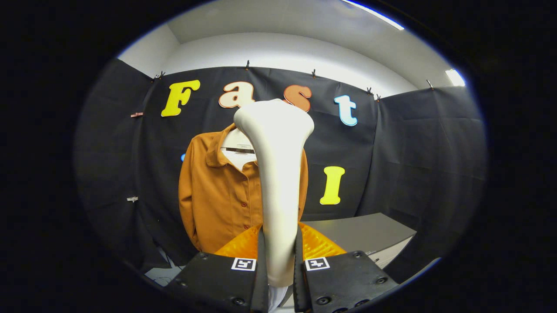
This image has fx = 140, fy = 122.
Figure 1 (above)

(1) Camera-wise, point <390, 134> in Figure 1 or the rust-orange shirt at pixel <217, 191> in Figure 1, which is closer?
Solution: rust-orange shirt at pixel <217, 191> in Figure 1
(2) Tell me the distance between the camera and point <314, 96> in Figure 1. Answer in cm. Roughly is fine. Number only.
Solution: 87
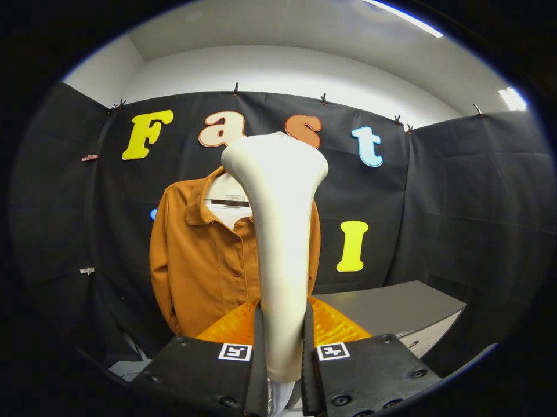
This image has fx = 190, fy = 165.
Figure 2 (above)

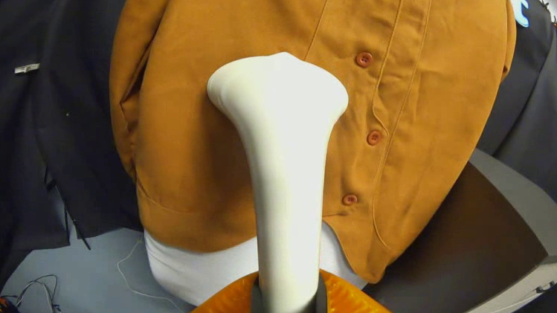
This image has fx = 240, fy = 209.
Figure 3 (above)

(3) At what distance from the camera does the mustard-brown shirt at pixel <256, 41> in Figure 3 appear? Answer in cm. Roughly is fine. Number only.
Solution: 19
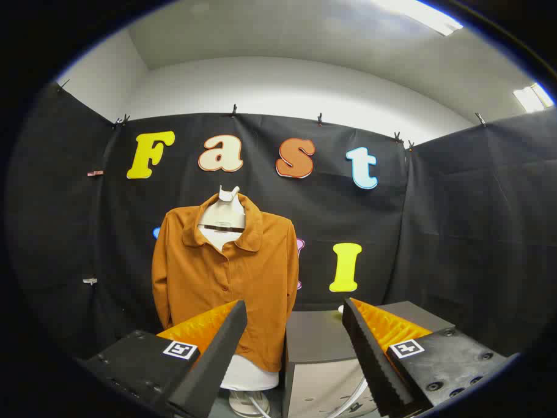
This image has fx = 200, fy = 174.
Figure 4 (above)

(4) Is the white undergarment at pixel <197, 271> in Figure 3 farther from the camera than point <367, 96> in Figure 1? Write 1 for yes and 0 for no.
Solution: 0
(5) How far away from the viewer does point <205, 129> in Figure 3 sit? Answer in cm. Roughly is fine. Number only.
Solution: 21
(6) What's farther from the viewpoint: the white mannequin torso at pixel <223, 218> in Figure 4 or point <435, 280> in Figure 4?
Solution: point <435, 280> in Figure 4
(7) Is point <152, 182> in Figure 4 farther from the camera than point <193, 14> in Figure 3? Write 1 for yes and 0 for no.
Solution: 1
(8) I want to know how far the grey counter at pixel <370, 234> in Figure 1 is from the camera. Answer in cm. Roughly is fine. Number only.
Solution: 42
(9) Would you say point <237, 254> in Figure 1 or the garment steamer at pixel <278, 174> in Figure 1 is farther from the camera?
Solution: garment steamer at pixel <278, 174> in Figure 1
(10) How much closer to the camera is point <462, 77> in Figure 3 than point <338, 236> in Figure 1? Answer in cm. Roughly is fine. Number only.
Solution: 26
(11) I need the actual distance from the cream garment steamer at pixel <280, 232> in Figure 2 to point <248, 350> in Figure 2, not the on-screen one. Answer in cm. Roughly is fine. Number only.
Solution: 8
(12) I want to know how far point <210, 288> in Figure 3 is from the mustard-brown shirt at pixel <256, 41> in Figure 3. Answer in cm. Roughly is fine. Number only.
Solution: 33
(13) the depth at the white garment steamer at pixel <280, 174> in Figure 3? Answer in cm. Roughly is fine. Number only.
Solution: 12
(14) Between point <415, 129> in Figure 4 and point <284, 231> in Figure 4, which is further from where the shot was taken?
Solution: point <415, 129> in Figure 4
